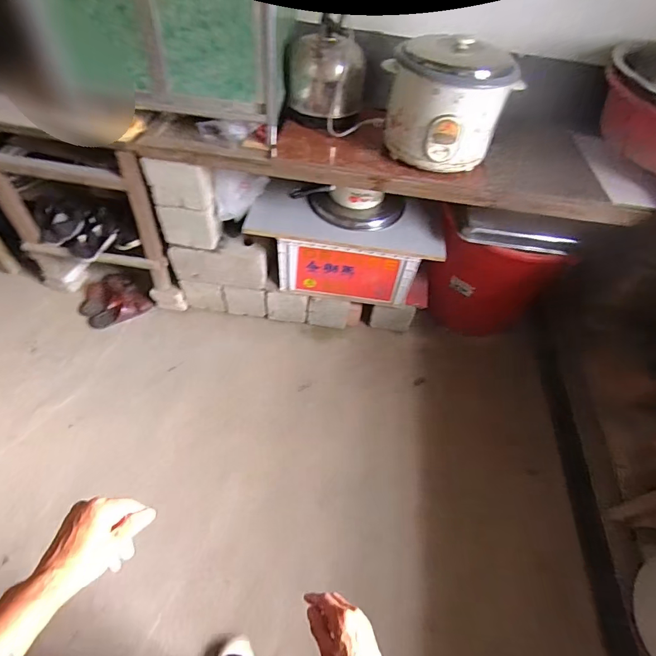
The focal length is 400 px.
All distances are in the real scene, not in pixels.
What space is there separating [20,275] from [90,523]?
162.3 centimetres

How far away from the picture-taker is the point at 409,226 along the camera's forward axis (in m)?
1.387

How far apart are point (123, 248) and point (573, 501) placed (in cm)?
172.9

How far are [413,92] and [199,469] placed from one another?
1220 mm

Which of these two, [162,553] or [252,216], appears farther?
[252,216]

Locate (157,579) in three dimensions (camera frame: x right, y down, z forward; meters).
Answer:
(-0.461, 0.678, 1.083)

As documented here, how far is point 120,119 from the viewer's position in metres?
1.170

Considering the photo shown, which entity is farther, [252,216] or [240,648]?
[252,216]

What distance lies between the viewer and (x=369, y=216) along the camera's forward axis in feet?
4.568

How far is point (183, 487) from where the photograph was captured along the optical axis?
4.015 feet

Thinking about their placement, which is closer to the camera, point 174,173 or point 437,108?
point 437,108

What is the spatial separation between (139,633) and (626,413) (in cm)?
147.9

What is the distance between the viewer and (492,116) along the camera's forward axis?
1.012m

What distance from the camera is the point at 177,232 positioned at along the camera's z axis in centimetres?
134.4

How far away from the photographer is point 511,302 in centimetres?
150.5

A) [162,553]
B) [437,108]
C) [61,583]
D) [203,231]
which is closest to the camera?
[61,583]

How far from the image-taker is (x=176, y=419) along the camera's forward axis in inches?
53.01

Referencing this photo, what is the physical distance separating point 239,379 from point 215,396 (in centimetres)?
10.3

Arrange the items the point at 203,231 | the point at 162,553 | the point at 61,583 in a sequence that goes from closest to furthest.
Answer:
the point at 61,583 → the point at 162,553 → the point at 203,231

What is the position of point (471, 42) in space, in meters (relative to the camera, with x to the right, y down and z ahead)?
(0.345, -0.685, 0.965)

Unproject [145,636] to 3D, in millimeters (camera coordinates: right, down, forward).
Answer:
(-461, 778, 1014)

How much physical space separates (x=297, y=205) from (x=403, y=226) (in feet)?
1.225

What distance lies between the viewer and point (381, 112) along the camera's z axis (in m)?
1.164
